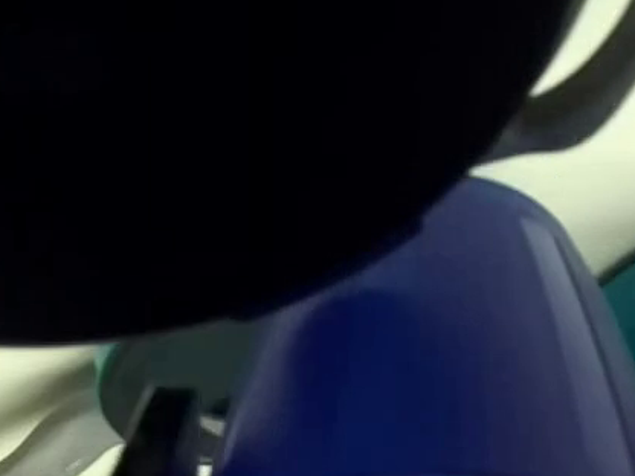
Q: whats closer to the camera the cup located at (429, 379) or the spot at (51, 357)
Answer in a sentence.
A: In the comparison between the cup located at (429, 379) and the spot at (51, 357), the closer to the camera is the cup located at (429, 379).
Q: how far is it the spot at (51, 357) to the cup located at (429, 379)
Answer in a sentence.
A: As the crow flies, the spot at (51, 357) to the cup located at (429, 379) is 20.8 centimetres.
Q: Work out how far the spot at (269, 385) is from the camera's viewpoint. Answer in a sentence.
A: Relative to the camera, the spot at (269, 385) sits at a depth of 15.6 centimetres.
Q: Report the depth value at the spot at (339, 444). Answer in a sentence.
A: The depth of the spot at (339, 444) is 13.8 centimetres.
